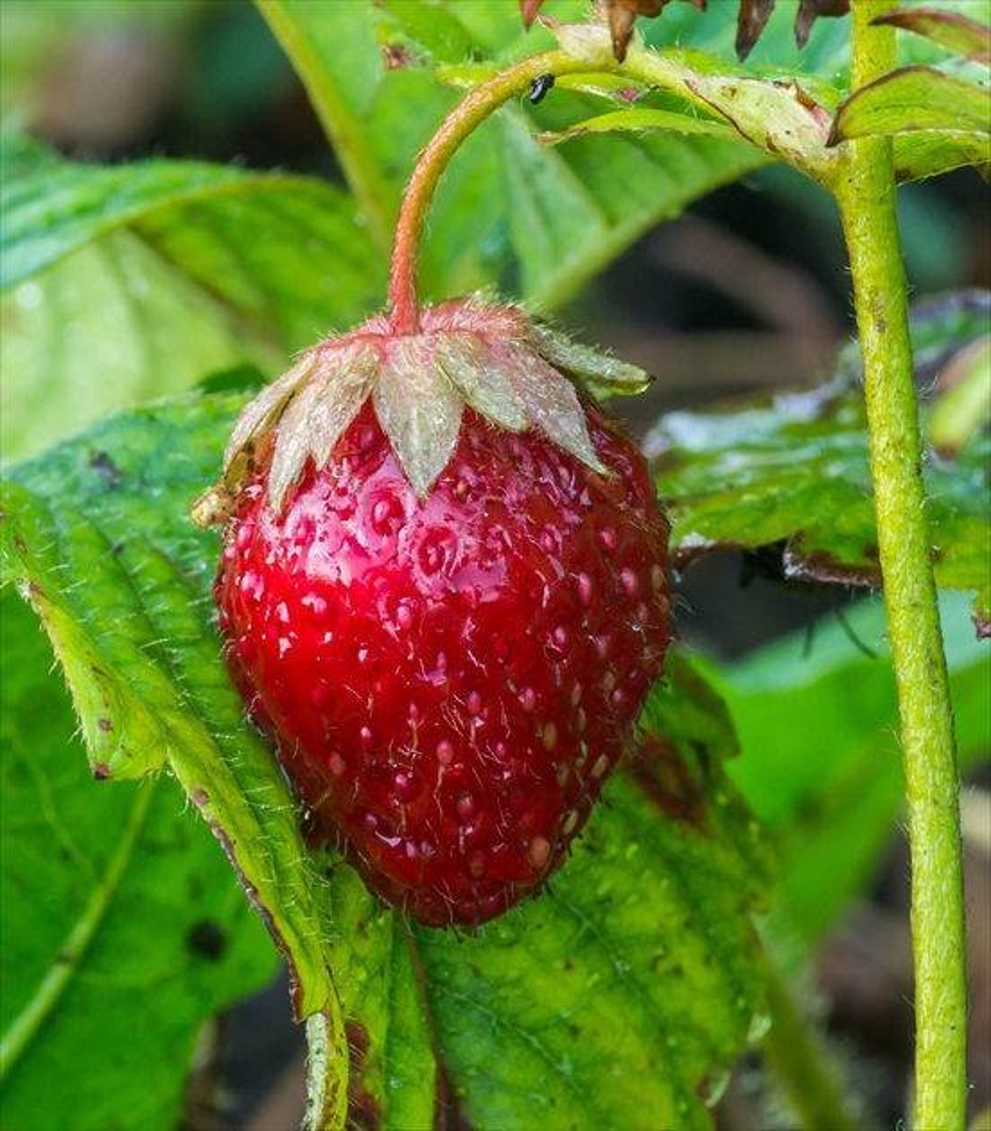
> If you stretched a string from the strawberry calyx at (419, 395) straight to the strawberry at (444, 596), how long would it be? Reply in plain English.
~0.8 cm
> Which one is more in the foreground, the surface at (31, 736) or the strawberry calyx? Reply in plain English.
I'd say the strawberry calyx.
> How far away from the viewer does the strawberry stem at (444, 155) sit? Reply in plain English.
Somewhere near 10.1 cm.
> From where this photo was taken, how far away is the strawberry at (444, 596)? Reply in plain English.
The strawberry at (444, 596) sits about 9.8 cm away.
